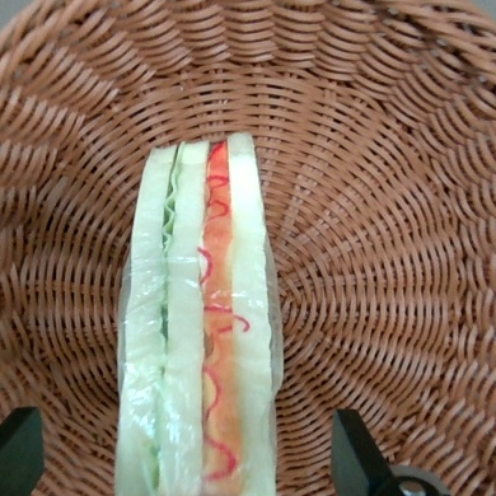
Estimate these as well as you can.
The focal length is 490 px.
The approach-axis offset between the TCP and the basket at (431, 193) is 0.081 m.
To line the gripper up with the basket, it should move 0.109 m to the right and 0.070 m up.
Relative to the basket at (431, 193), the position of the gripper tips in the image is lower.
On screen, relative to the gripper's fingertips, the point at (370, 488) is lower.
